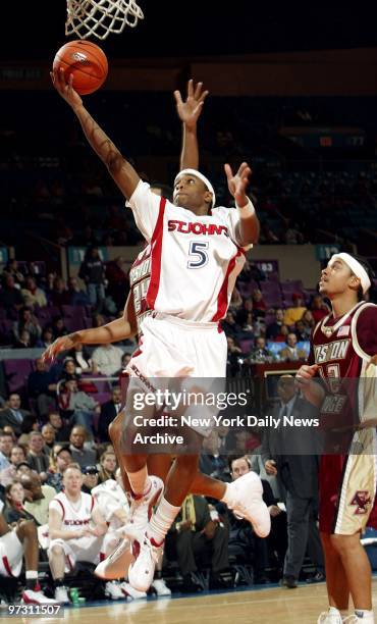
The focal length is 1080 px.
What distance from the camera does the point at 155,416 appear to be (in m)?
6.21

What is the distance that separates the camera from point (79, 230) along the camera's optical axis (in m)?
21.2

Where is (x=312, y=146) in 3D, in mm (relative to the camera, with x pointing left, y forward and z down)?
(-3223, 28094, -4311)

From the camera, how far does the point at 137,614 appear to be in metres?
9.39

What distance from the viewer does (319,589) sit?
1087cm

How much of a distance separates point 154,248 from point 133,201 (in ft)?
0.98

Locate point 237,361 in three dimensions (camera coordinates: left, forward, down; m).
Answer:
(-0.68, 14.85, 0.68)

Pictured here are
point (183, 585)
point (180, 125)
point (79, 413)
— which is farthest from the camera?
point (180, 125)

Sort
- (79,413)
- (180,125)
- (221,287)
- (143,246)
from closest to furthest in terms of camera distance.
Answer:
(221,287), (79,413), (143,246), (180,125)

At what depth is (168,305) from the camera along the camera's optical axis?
614cm

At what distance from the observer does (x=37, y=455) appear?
480 inches

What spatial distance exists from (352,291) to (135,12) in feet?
7.50

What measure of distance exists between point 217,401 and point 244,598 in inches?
186

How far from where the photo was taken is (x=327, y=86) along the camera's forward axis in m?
28.0

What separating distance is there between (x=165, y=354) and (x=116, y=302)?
11.8 metres

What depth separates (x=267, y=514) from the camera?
689 centimetres

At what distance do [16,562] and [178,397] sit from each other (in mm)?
5037

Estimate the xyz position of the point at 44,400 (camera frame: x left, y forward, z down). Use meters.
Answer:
(1.92, 14.37, 1.17)

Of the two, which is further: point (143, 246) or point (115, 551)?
point (143, 246)

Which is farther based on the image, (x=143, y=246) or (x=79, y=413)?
(x=143, y=246)

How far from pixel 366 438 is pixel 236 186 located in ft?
6.58

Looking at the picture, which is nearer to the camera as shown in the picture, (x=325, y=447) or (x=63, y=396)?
(x=325, y=447)

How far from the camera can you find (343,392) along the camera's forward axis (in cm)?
696
